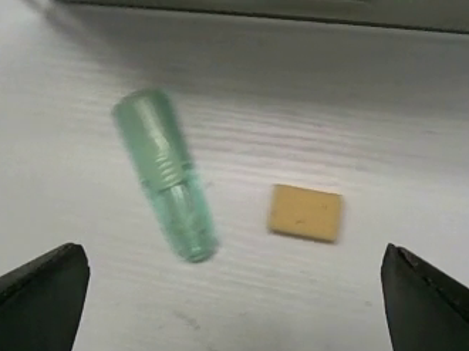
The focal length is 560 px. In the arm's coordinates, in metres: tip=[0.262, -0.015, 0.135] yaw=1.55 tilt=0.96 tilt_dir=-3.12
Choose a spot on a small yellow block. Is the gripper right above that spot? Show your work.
Small yellow block: at (303, 212)
Where the gripper would land: (260, 247)
Gap right in the picture ~ 0.021 m
Gap up in the picture ~ 0.017 m
Picture right, in the arm's axes = (cos(yaw), sin(yaw)) = (cos(1.55), sin(1.55)) = (0.021, 1.000)
Picture up, in the arm's axes = (-sin(yaw), cos(yaw)) = (-1.000, 0.021)
Move = gap right * picture right + gap up * picture up = 0.021 * (0.021, 1.000) + 0.017 * (-1.000, 0.021) = (-0.017, 0.021) m
New position = tip + move = (0.262, -0.015) + (-0.017, 0.021) = (0.245, 0.006) m
Distance to move = sqrt((-0.017)**2 + 0.021**2) = 0.027 m
Lined up (within 0.02 m)? 0.027 >= 0.02, so no
